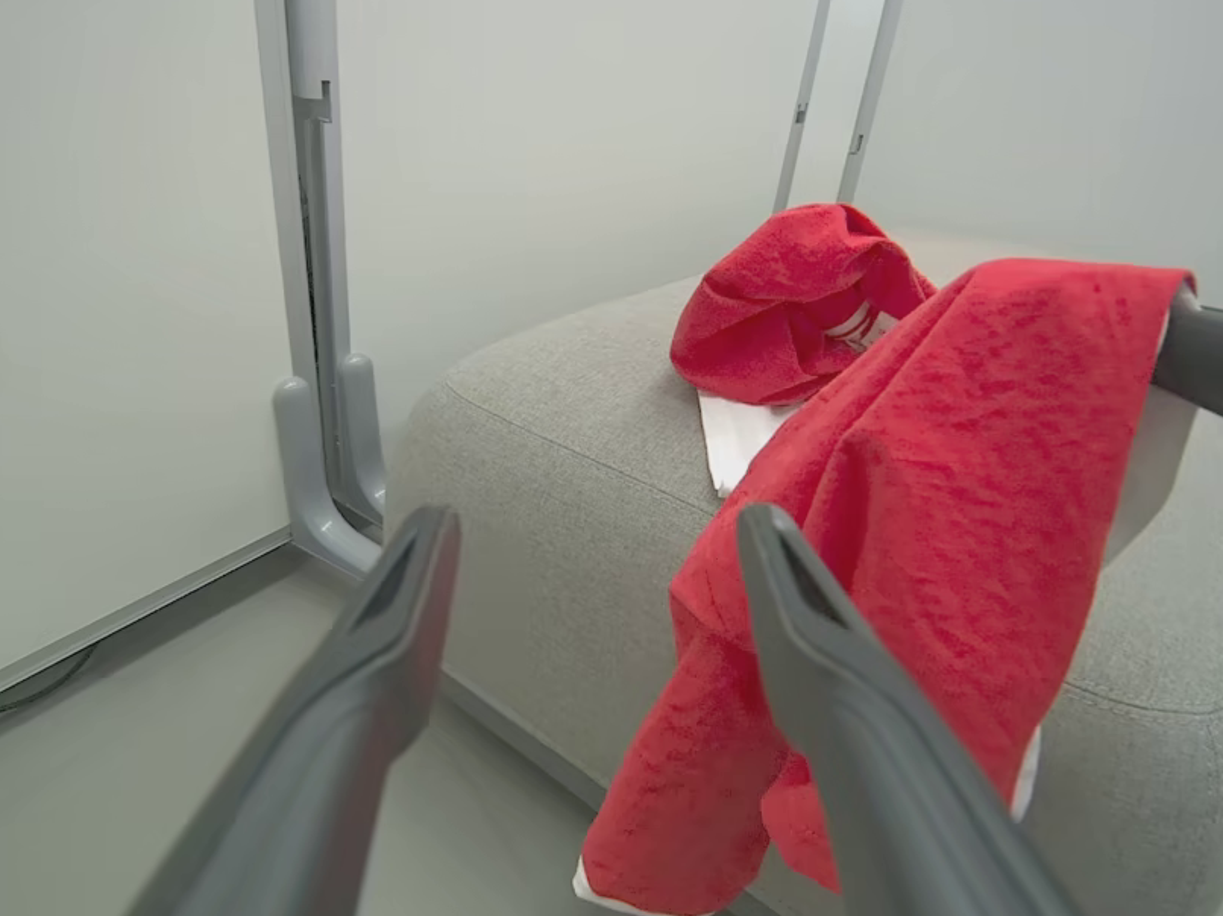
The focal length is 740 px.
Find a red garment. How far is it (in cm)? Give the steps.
Position in the image: (762, 346)
Opposite edges: (696, 386), (881, 230)
Size in pixels = √((881 - 696)² + (386 - 230)²) = 242 px
Real size ≈ 13.3 cm
Depth = focal length × real size / size in pixels = 740 × 13.3 / 242 = 40.7 cm
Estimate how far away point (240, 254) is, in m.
0.62
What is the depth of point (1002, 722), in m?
0.19
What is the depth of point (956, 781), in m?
0.06
